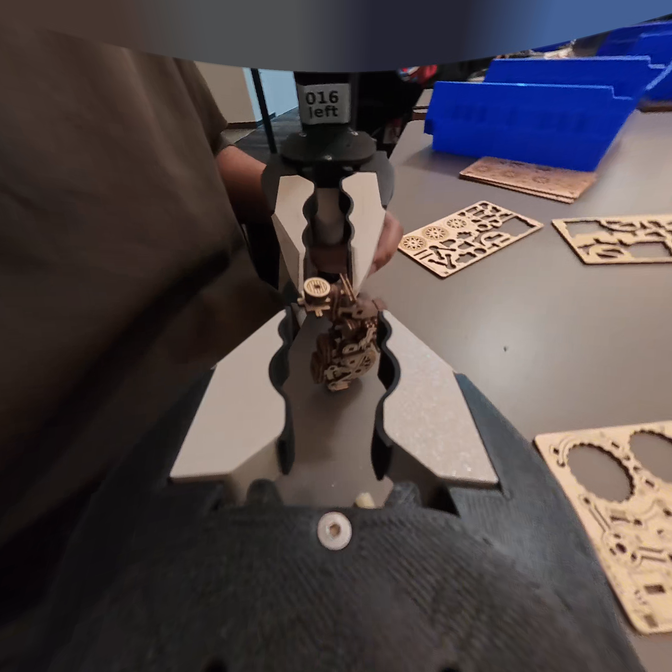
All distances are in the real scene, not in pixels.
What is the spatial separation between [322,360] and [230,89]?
4.485 meters

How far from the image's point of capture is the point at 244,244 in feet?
1.002

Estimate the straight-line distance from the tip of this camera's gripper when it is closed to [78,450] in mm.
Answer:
165

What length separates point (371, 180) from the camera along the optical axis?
195 mm

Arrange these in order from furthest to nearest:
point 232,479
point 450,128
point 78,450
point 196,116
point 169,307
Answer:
point 450,128 > point 196,116 > point 169,307 > point 78,450 > point 232,479

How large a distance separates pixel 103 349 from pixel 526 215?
46.6 centimetres

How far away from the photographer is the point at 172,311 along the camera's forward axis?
210 mm

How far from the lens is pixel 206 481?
6.2 cm

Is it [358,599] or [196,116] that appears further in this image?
[196,116]

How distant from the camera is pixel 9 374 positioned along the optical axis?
0.407ft

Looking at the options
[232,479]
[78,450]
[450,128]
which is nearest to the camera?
[232,479]

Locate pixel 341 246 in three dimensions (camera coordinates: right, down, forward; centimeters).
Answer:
(0.5, -7.6, 24.0)

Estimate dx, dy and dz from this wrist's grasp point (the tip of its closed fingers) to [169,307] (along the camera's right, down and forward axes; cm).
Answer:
(-12.3, -0.7, 5.6)

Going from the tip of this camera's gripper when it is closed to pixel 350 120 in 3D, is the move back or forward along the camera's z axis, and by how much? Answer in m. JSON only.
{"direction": "forward", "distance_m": 0.070}

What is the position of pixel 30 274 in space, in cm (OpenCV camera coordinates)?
(-14.3, -2.9, 13.2)

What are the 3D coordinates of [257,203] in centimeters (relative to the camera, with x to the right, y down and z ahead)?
(-9.5, -16.2, 34.3)

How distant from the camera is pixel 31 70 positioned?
0.440 ft

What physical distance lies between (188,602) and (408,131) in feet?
2.656

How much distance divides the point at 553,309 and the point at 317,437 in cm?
24.1

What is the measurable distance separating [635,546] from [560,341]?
14.2 centimetres

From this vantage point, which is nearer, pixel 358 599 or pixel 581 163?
pixel 358 599

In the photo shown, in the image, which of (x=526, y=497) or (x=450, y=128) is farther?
(x=450, y=128)

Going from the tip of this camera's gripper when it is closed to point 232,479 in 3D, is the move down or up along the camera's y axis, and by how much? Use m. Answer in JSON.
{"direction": "down", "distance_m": 0.046}

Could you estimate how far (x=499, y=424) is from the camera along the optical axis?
75 mm

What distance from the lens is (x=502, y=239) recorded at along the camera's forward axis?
33.4cm

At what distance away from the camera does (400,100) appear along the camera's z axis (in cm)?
92.5

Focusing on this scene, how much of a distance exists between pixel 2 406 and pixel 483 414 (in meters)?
0.191
